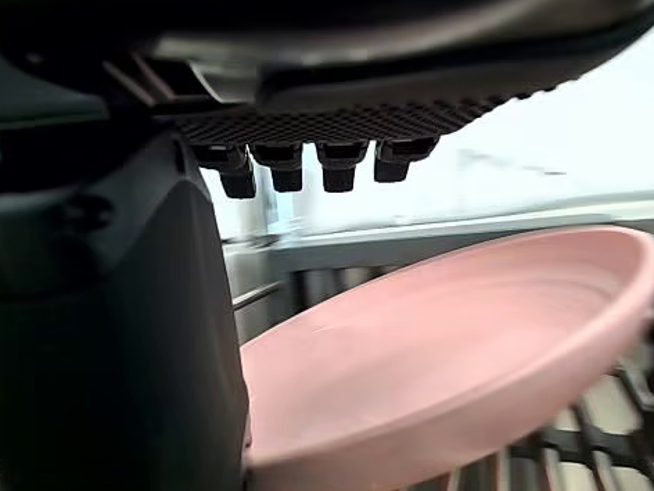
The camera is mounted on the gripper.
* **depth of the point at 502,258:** 235 mm
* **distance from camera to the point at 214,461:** 66 mm
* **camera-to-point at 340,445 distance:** 86 mm
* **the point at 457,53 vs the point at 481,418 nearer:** the point at 457,53
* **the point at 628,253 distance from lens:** 170 mm
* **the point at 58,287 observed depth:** 45 mm
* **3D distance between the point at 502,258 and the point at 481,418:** 162 mm
